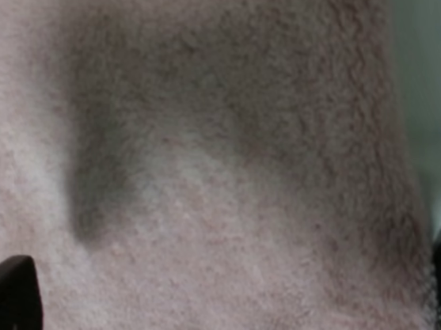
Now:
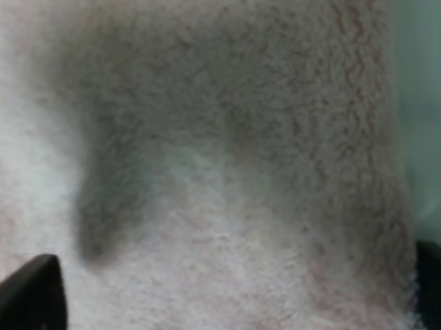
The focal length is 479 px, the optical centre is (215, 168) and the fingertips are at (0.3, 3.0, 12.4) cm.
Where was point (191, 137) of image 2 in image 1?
[201, 139]
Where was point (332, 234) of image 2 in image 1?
[345, 230]
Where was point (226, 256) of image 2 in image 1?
[241, 255]
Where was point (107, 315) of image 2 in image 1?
[127, 317]
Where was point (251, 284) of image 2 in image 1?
[268, 283]
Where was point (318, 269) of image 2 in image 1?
[333, 265]
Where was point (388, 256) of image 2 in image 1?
[401, 250]
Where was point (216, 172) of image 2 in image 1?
[227, 173]
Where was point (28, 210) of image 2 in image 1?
[46, 216]
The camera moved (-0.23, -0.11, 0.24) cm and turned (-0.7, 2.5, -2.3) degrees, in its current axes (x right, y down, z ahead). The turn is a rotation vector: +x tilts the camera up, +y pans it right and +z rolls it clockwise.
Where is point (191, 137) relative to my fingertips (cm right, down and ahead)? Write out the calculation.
In image 1: (201, 139)
Lens distortion: small
Corrected for the turn = (201, 139) rotated by (0.7, -2.5, 2.3) degrees = (181, 132)
Shift in x = 181 − 191 = -10 px
Pixels from centre = 181 − 215 = -34 px
Depth = (focal length × move right − pixels from centre × move ahead) ÷ shift = (479 × (-0.23) − (-34) × 0.24) ÷ (-10) = (-110.17 − (-8.16)) ÷ (-10) = -102.01 ÷ (-10) = 10.2 cm
Right of the camera = (x − centre x) × depth ÷ focal length = (191 − 215) × 10.2 ÷ 479 = -0.5 cm
Down from the camera = (y − centre y) × depth ÷ focal length = (137 − 168) × 10.2 ÷ 479 = -0.7 cm
Offset = (right, down, depth) − fingertips = (-0.5, -0.7, 10.2) − (0.3, 3.0, 12.4) = (-0.8, -3.7, -2.2) cm
Between the fingers? no
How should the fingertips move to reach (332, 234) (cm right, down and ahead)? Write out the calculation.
In image 1: (345, 230)
Lens distortion: small
Corrected for the turn = (345, 230) rotated by (0.7, -2.5, 2.3) degrees = (320, 228)
Shift in x = 320 − 332 = -12 px
Pixels from centre = 320 − 215 = 105 px
Depth = (focal length × move right − pixels from centre × move ahead) ÷ shift = (479 × (-0.23) − 105 × 0.24) ÷ (-12) = (-110.17 − 25.2) ÷ (-12) = -135.37 ÷ (-12) = 11.3 cm
Right of the camera = (x − centre x) × depth ÷ focal length = (332 − 215) × 11.3 ÷ 479 = 2.8 cm
Down from the camera = (y − centre y) × depth ÷ focal length = (234 − 168) × 11.3 ÷ 479 = 1.6 cm
Offset = (right, down, depth) − fingertips = (2.8, 1.6, 11.3) − (0.3, 3.0, 12.4) = (2.5, -1.4, -1.1) cm
Between the fingers? maybe
